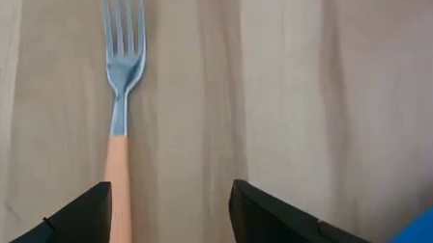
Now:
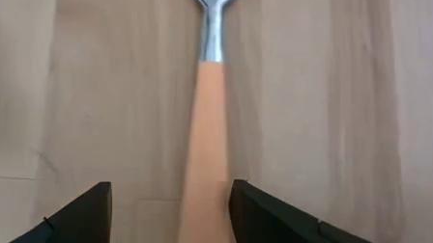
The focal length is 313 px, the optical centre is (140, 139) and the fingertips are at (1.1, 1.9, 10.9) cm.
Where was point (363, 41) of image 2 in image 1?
[226, 116]
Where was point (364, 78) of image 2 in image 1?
[227, 142]
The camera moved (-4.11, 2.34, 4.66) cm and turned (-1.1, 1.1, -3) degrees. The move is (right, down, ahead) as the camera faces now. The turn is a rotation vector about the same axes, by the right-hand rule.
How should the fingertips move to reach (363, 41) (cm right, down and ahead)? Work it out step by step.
Match in image 1: (226, 116)
Lens distortion: small
Corrected for the turn = (226, 116) rotated by (1.1, -1.1, 3) degrees = (221, 114)
Parallax in x = 221 - 363 = -142 px
Pixels from centre = 221 - 140 = 81 px
Depth = (focal length * move right - pixels from centre * move ahead) / parallax = (313 * (-4.11) - 81 * 4.66) / (-142) = (-1286.43 - 377.46) / (-142) = -1663.89 / (-142) = 11.7 cm
Right of the camera = (x - centre x) * depth / focal length = (363 - 140) * 11.7 / 313 = 8.3 cm
Down from the camera = (y - centre y) * depth / focal length = (41 - 139) * 11.7 / 313 = -3.7 cm
Offset = (right, down, depth) - fingertips = (8.3, -3.7, 11.7) - (1.1, 1.9, 10.9) = (7.2, -5.6, 0.8) cm
Between the fingers? no
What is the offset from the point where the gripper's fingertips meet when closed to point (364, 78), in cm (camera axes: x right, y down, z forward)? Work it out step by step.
Match in image 1: (227, 142)
Lens distortion: small
Corrected for the turn = (227, 142) rotated by (1.1, -1.1, 3) degrees = (220, 140)
Parallax in x = 220 - 364 = -144 px
Pixels from centre = 220 - 140 = 80 px
Depth = (focal length * move right - pixels from centre * move ahead) / parallax = (313 * (-4.11) - 80 * 4.66) / (-144) = (-1286.43 - 372.8) / (-144) = -1659.23 / (-144) = 11.5 cm
Right of the camera: about 8.4 cm
Down from the camera: about -2.3 cm
Offset = (right, down, depth) - fingertips = (8.4, -2.3, 11.5) - (1.1, 1.9, 10.9) = (7.3, -4.2, 0.6) cm
Between the fingers? no
